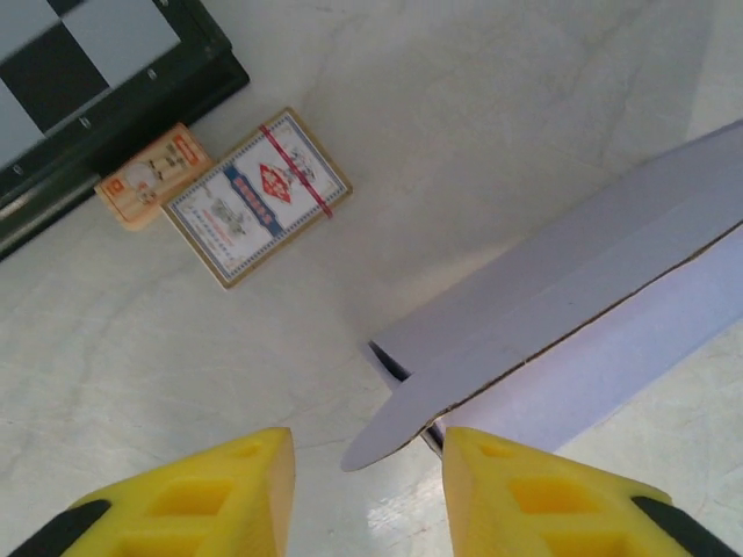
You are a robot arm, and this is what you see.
**Question:** Can you estimate how long the box at pixel (x=276, y=185) is (millimetres)? A rough figure will do. Tell me briefly.
**Answer:** At its longest, the box at pixel (x=276, y=185) measures roughly 87 mm.

**Question:** the smaller orange pack how wide
I need it in millimetres. A rough figure will do. Tell me briefly.
**Answer:** To fit around the smaller orange pack, the fingers should spread 28 mm.

**Question:** How far away does the box at pixel (x=276, y=185) sit from the point where this was shot (millimetres)? A rough figure will do. Tell me briefly.
**Answer:** The box at pixel (x=276, y=185) sits 243 mm from the camera.

**Question:** Need the smaller orange pack's length. I need it in millimetres. A rough figure will do. Tell me briefly.
**Answer:** The actual length of the smaller orange pack is close to 59 mm.

**Question:** How wide must the gripper open to fit around the box at pixel (x=276, y=185) (millimetres)? A rough figure will do. Tell me briefly.
**Answer:** The true width of the box at pixel (x=276, y=185) is 56 mm.

